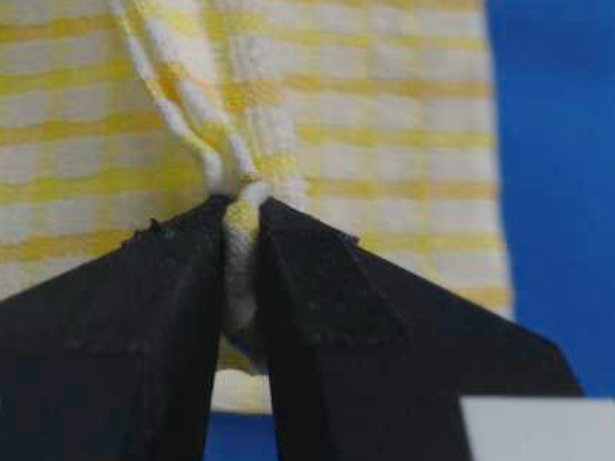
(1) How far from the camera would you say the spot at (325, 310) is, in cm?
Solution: The depth is 10.6 cm.
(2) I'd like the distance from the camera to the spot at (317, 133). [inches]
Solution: Close to 8.6 in.
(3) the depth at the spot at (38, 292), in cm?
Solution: 10.7 cm, roughly.
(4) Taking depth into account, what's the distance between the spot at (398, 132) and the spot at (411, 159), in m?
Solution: Roughly 0.008 m.
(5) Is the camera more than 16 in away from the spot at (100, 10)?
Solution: No
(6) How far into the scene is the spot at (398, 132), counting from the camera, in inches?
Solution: 8.8 in.
